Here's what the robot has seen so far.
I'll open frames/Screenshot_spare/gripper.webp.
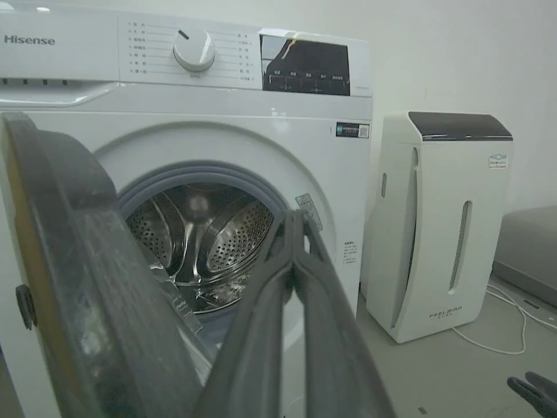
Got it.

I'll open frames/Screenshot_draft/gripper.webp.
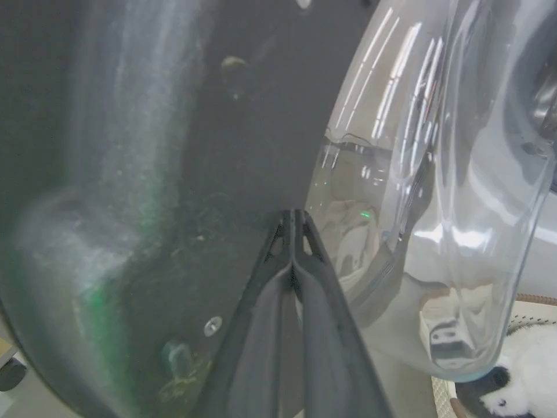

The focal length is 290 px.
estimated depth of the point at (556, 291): 0.476 m
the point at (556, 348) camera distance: 0.407 m
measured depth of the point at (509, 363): 0.425 m
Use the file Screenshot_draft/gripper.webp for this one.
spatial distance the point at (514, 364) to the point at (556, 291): 0.177 m
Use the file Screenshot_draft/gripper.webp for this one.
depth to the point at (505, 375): 0.416 m
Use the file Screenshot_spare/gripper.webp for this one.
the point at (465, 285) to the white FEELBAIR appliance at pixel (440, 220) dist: 0.310 m
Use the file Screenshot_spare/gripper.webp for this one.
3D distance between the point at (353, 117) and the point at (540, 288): 1.348 m
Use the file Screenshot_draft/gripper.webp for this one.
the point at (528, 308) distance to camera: 0.452 m
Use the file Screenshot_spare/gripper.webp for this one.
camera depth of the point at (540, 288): 1.156 m
